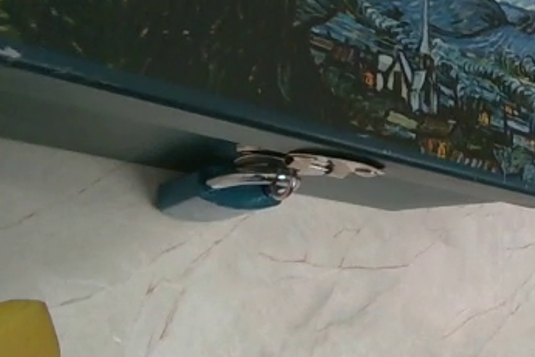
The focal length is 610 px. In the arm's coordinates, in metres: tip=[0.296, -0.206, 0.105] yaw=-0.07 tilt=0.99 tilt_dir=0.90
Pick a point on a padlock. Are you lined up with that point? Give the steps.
Padlock: at (202, 191)
Going straight down, the gripper lands at: (139, 317)
Gap right in the picture ≈ 0.003 m
Gap up in the picture ≈ 0.029 m
Picture right, in the arm's axes = (cos(yaw), sin(yaw)) = (cos(-0.07), sin(-0.07)) = (0.998, -0.070)
Picture up, in the arm's axes = (-sin(yaw), cos(yaw)) = (0.070, 0.998)
Move = gap right × picture right + gap up × picture up = 0.003 × (0.998, -0.070) + 0.029 × (0.070, 0.998) = (0.005, 0.029) m
Goal = tip + move = (0.296, -0.206) + (0.005, 0.029) = (0.301, -0.177) m
Length of the move = √(0.005² + 0.029²) = 0.029 m
Lined up (within 0.02 m)? 0.029 ≥ 0.02, so no
